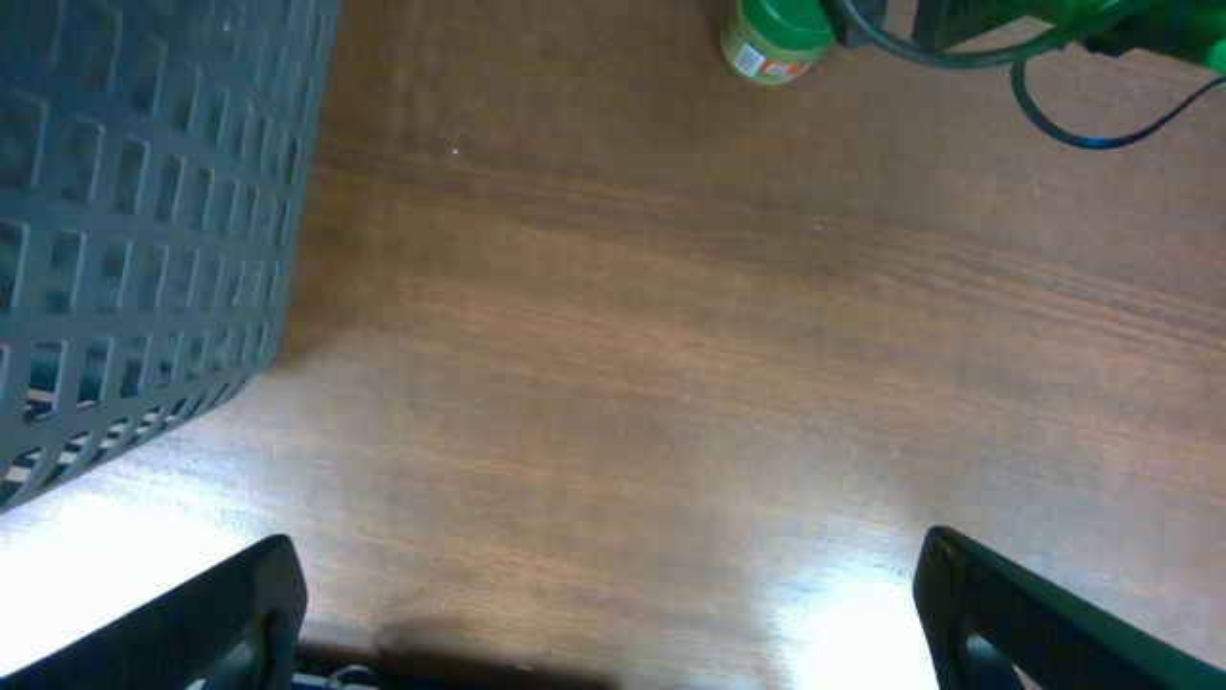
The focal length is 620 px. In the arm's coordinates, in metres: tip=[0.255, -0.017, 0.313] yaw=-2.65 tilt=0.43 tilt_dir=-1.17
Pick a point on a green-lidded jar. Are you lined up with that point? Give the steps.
Green-lidded jar: pixel (776, 39)
Spot straight below the gripper: (593, 384)
Gap right in the picture ≈ 0.101 m
Gap up in the picture ≈ 0.203 m
Picture right, in the arm's axes = (cos(yaw), sin(yaw)) = (cos(-2.65), sin(-2.65)) = (-0.882, -0.472)
Picture up, in the arm's axes = (-sin(yaw), cos(yaw)) = (0.472, -0.882)
Move = gap right × picture right + gap up × picture up = 0.101 × (-0.882, -0.472) + 0.203 × (0.472, -0.882) = (0.007, -0.227) m
New position = tip + move = (0.255, -0.017) + (0.007, -0.227) = (0.262, -0.244) m
Distance to move = √(0.007² + (-0.227)²) = 0.227 m
Lined up (within 0.02 m)? 0.227 ≥ 0.02, so no
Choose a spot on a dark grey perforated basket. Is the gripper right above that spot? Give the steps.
Dark grey perforated basket: pixel (163, 89)
Spot straight below the gripper: (593, 384)
Gap right in the picture ≈ -0.163 m
Gap up in the picture ≈ 0.125 m
Picture right, in the arm's axes = (cos(yaw), sin(yaw)) = (cos(-2.65), sin(-2.65)) = (-0.882, -0.472)
Picture up, in the arm's axes = (-sin(yaw), cos(yaw)) = (0.472, -0.882)
Move = gap right × picture right + gap up × picture up = -0.163 × (-0.882, -0.472) + 0.125 × (0.472, -0.882) = (0.203, -0.033) m
New position = tip + move = (0.255, -0.017) + (0.203, -0.033) = (0.458, -0.050) m
Distance to move = √(0.203² + (-0.033)²) = 0.206 m
Lined up (within 0.02 m)? 0.206 ≥ 0.02, so no
